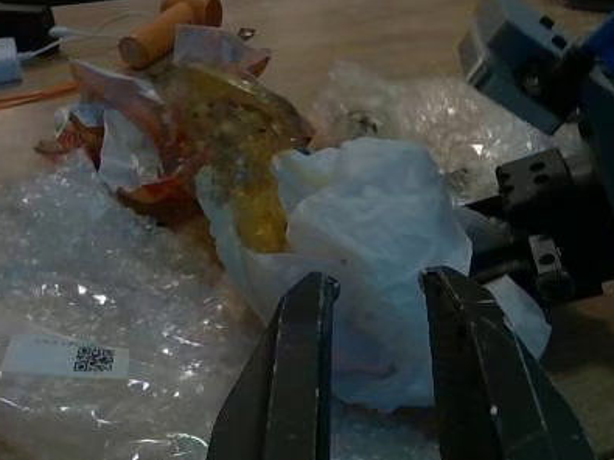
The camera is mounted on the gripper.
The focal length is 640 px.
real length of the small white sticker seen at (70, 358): 1.7 in.
